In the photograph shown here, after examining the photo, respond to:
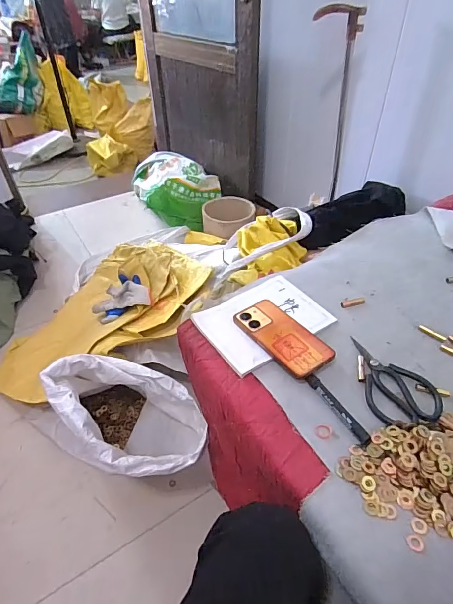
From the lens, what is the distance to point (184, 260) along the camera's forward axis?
3.972 ft

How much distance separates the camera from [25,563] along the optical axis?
75.8 cm

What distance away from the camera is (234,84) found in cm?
127.4

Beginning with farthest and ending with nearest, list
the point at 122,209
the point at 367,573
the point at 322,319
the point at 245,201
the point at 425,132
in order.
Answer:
the point at 122,209
the point at 245,201
the point at 425,132
the point at 322,319
the point at 367,573

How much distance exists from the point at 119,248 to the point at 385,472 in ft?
3.802

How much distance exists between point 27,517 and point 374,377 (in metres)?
0.798

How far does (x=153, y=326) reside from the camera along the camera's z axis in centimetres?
102.8

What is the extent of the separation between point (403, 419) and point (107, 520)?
0.684 m

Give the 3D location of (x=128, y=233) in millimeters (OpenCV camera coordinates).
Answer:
(-434, -304, 1645)

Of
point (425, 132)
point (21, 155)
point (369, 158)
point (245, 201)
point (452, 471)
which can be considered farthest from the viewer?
point (21, 155)

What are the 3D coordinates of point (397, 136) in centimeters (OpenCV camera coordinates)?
(45.6, -44.0, 98.8)

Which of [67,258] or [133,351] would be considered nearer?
[133,351]

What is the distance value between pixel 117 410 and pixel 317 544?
69.6 centimetres

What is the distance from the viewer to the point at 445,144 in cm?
89.9

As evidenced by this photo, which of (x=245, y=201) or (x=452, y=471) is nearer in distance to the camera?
(x=452, y=471)

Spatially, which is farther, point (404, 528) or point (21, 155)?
point (21, 155)

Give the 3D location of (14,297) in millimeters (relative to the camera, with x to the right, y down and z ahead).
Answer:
(-729, -16, 1274)

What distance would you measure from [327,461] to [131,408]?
0.667 m

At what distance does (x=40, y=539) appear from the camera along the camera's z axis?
789 millimetres

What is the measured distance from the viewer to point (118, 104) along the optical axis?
2371mm

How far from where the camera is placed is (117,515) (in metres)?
0.832

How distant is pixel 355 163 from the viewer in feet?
3.693

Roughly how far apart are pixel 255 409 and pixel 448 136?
821 millimetres
